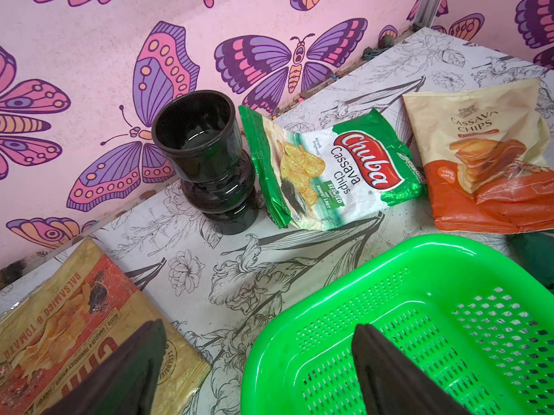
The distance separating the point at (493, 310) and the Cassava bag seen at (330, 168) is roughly 25.5 centimetres.
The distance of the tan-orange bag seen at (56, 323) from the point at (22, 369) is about 5.8 centimetres.
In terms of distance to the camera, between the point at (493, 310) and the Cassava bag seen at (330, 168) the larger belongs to the Cassava bag seen at (330, 168).
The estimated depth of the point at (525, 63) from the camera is 49.2 centimetres.
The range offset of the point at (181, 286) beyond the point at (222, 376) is 5.6 centimetres.
